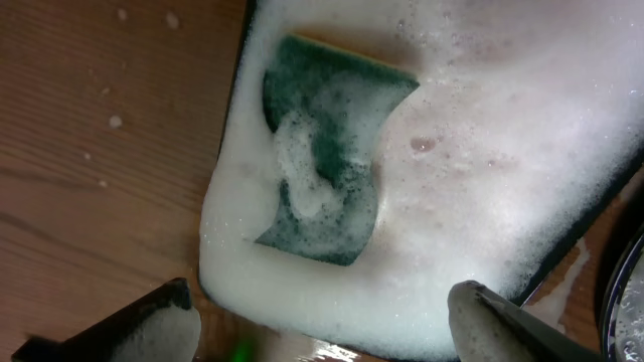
What's the depth of the surface at x=302, y=63 in this frame? No need to be exact.
=> 15 cm
Please tell me the depth of the surface at x=536, y=109 as seen from the camera. No need to be exact.
=> 15 cm
what is distance between the surface at x=460, y=253 and the surface at x=81, y=286
No need to be exact.
=> 31 cm
I'd like the distance from the camera to the surface at x=61, y=234. No need to be exact.
=> 26 cm
I want to know how far the surface at x=590, y=107 is from the camera. No need to be exact.
=> 14 cm
What is the distance between the camera and the surface at x=460, y=253? No need to be exact.
=> 18 cm
How far away does the surface at x=346, y=119 sit from the point where this was shot? No need to be exact.
=> 16 cm
